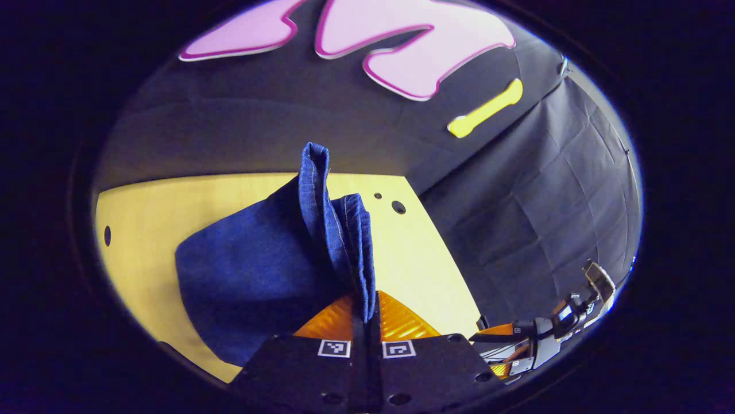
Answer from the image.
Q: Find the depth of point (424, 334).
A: 0.07 metres or so.
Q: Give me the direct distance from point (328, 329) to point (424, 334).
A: Somewhere around 0.05 metres.
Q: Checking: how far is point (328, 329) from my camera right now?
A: Somewhere near 0.08 metres.
